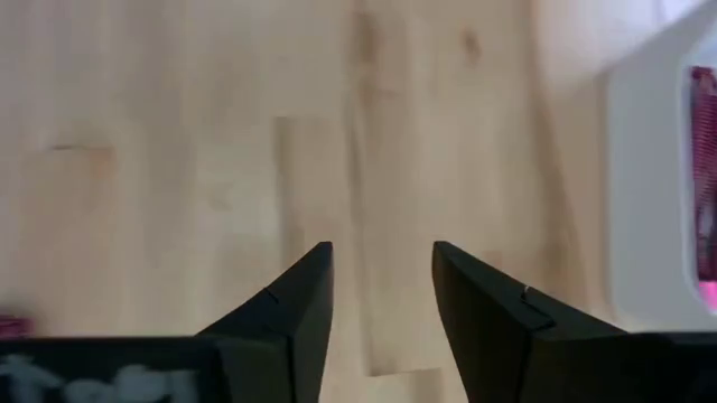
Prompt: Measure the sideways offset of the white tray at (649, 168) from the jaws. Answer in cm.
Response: right by 15.5

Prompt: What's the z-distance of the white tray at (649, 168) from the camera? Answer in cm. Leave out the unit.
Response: 20.3

